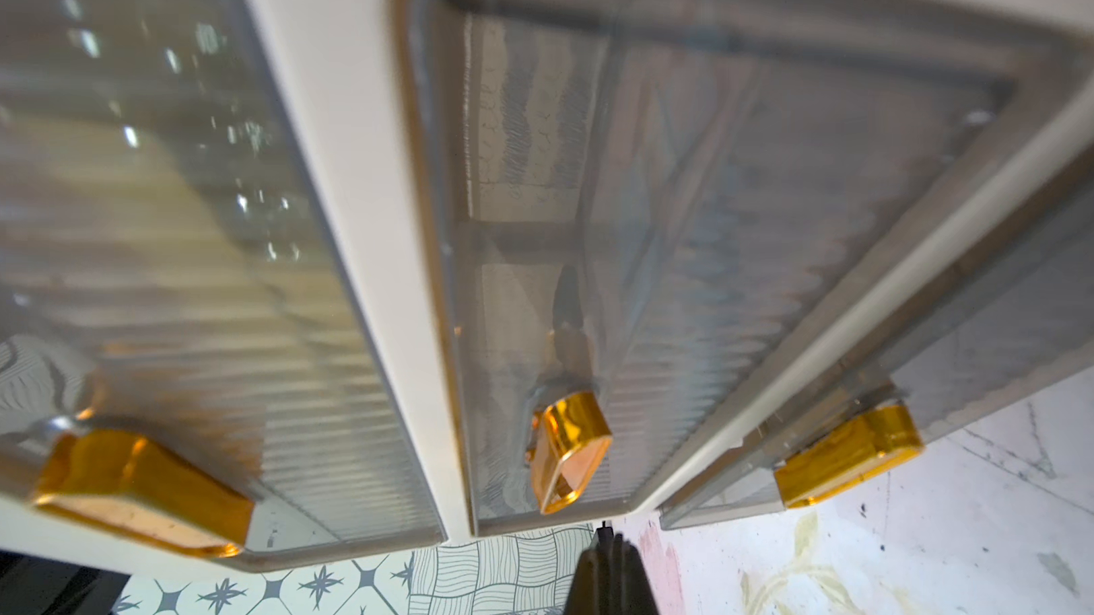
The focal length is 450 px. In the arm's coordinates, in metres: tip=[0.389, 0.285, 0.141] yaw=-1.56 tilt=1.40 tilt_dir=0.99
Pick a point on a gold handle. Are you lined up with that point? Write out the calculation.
Gold handle: pixel (880, 445)
Where the gripper would land if lowered straight down: (1063, 532)
Gap right in the image ≈ 0.006 m (as if seen from straight overhead; perspective puts the point's pixel left of the landing spot)
Gap up in the image ≈ 0.024 m
Image right, in the arm's axes = (cos(yaw), sin(yaw)) = (cos(-1.56), sin(-1.56)) = (0.011, -1.000)
Image up, in the arm's axes = (-sin(yaw), cos(yaw)) = (1.000, 0.011)
Move = gap right × image right + gap up × image up = 0.006 × (0.011, -1.000) + 0.024 × (1.000, 0.011) = (0.024, -0.006) m
Target = tip + move = (0.389, 0.285) + (0.024, -0.006) = (0.413, 0.279) m
Length of the move = √(0.024² + (-0.006)²) = 0.025 m
Lined up (within 0.02 m)? 0.025 ≥ 0.02, so no
